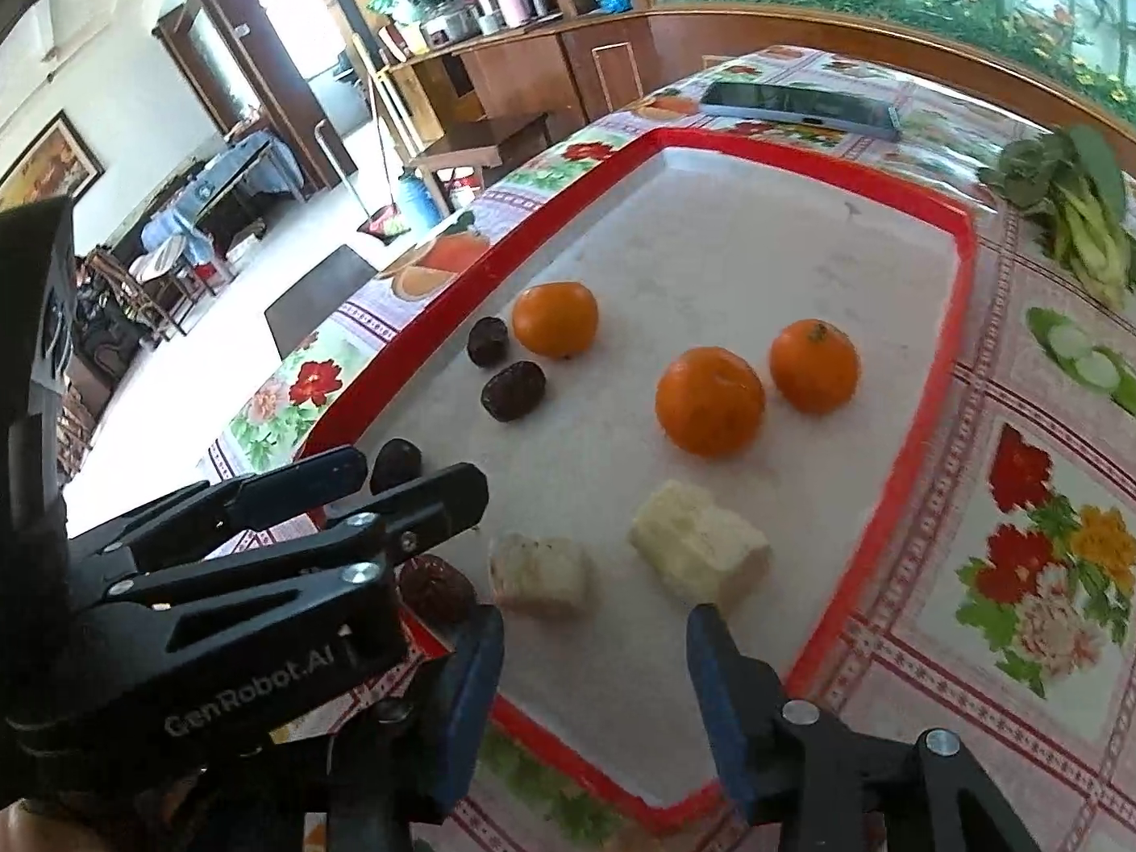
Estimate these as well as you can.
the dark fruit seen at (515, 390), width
1.0in
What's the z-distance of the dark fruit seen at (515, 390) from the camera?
7.4in
